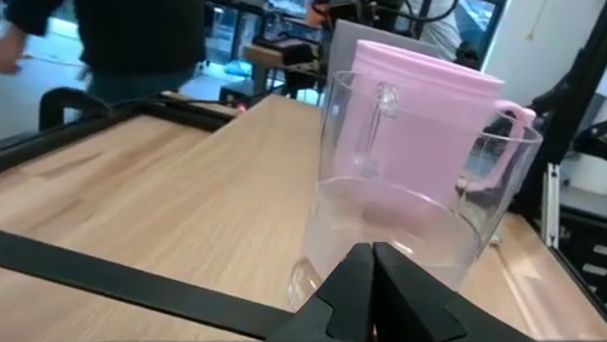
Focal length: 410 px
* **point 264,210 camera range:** 0.498 metres
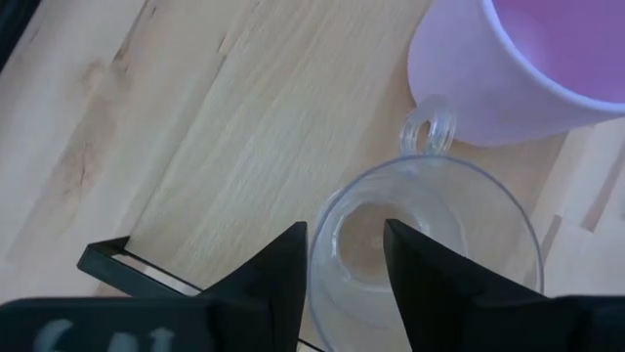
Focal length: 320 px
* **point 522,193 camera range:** 0.333 metres
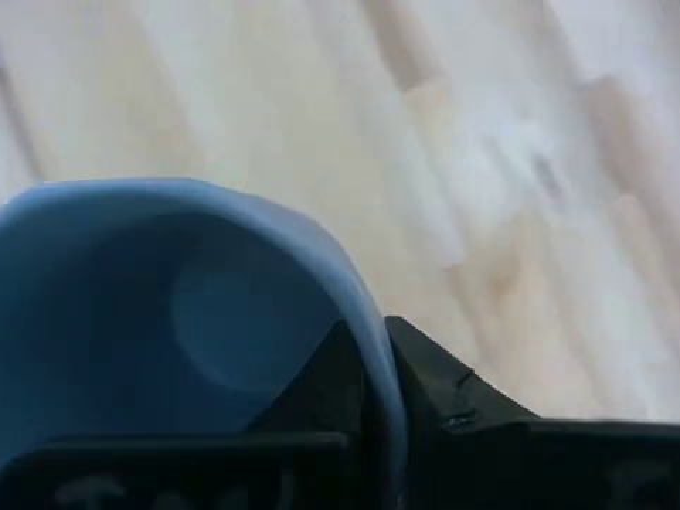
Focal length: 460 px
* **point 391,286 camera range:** 0.391 metres
